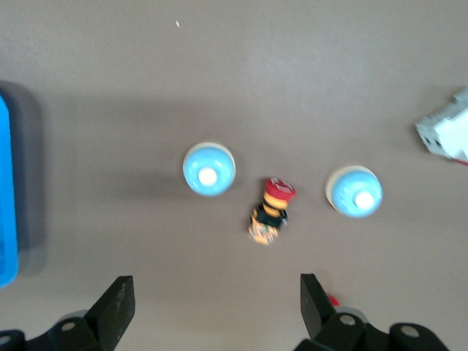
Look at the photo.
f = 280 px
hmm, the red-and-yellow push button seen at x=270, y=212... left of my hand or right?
Right
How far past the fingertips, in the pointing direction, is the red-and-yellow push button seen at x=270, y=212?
18.3 cm
